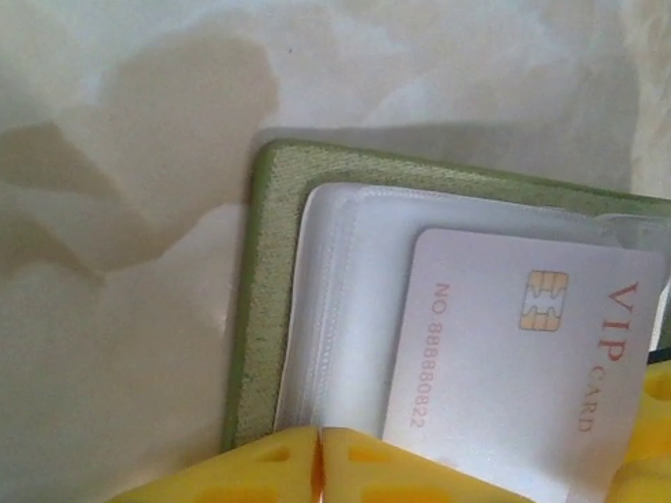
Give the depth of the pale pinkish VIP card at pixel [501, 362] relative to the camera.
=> 0.102 m
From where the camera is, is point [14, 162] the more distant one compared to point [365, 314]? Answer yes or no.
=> no
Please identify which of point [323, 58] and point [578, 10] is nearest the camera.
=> point [323, 58]
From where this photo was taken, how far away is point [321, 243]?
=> 0.084 m
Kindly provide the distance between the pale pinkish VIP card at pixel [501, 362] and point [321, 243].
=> 0.044 m
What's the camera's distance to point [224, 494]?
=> 0.070 m
